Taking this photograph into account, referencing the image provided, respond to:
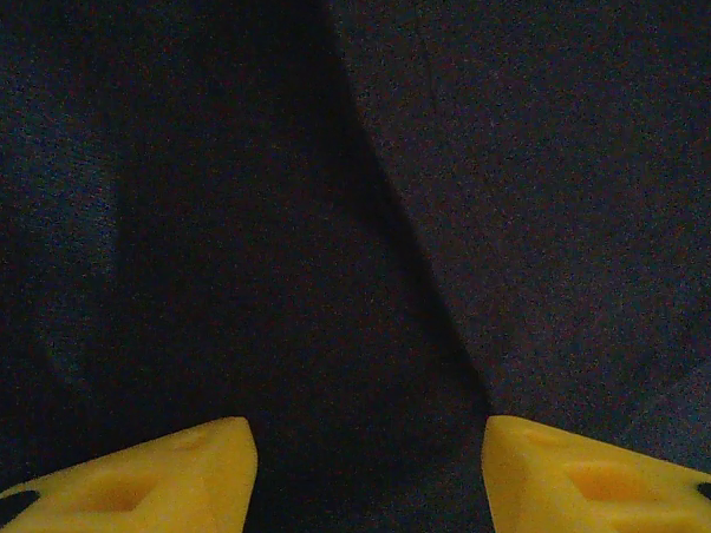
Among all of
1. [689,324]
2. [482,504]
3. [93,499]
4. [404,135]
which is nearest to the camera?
[93,499]

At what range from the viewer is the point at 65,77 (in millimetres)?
71

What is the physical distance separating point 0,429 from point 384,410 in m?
0.07

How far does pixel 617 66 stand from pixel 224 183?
0.10m

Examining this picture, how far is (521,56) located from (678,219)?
0.237ft

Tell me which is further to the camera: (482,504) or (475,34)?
(482,504)

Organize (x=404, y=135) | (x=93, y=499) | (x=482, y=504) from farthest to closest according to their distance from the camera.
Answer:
(x=482, y=504)
(x=404, y=135)
(x=93, y=499)

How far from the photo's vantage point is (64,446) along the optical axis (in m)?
0.08

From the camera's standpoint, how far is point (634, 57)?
0.370 feet

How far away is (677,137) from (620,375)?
0.07 m

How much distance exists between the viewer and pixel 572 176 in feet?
0.37

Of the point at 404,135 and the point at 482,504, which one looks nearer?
the point at 404,135

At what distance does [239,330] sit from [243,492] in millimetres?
35

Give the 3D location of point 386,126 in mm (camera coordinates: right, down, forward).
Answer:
(6, -27, 91)

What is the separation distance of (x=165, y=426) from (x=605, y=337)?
0.369 ft

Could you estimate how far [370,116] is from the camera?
8.9 cm

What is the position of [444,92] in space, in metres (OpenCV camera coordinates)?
(0.018, -0.036, 0.095)

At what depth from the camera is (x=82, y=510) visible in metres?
0.06

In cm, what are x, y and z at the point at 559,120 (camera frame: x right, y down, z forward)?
(4.8, -3.4, 10.8)

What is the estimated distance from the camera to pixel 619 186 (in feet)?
0.39

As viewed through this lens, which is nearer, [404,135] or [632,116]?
[404,135]

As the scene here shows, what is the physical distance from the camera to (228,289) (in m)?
0.09

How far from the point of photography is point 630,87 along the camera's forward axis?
0.375 ft
